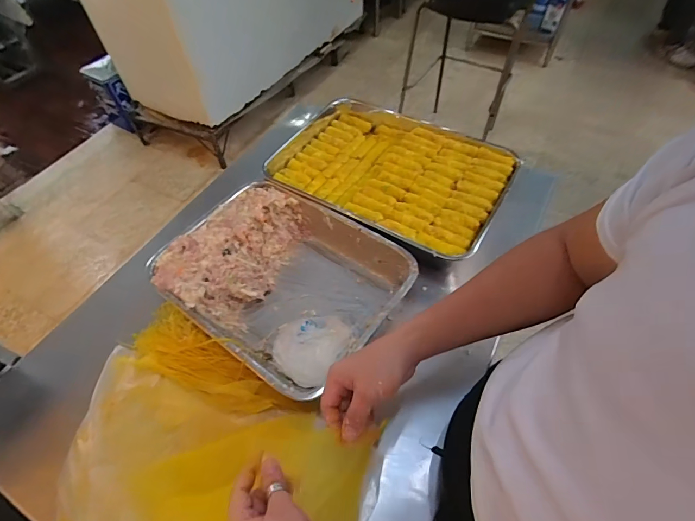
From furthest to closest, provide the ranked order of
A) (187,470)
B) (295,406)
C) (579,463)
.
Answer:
(295,406) > (187,470) > (579,463)

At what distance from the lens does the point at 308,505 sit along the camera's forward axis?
40.4 centimetres

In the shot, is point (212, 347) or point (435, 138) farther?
point (435, 138)

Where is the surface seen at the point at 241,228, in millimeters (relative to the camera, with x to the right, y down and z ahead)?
(-207, -62, 752)

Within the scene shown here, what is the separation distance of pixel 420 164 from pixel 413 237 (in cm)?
20.2

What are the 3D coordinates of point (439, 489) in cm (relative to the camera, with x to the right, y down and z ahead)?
(12.9, 32.0, 53.9)

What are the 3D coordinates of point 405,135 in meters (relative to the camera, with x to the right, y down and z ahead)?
(0.133, -0.284, 0.877)

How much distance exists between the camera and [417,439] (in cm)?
57.5

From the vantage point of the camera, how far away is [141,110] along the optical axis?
240.5cm

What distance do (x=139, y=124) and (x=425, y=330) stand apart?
2.601m

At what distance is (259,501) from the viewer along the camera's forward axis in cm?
40.6

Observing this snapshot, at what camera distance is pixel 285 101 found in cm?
273.0

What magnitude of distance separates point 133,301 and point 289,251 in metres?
0.361

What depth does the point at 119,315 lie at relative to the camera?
0.808m

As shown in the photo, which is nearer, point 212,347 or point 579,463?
point 579,463

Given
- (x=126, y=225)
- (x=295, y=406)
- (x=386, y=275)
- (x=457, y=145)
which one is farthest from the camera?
(x=126, y=225)

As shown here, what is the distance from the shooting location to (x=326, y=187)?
82.5cm

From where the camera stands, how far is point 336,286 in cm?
73.1

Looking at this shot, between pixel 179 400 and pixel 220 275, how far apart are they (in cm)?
21.6

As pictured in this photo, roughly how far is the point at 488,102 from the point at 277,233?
7.342 ft

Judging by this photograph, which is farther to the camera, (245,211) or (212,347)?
(245,211)

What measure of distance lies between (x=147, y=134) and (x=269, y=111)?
2.645 ft

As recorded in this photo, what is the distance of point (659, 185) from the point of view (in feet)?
0.874
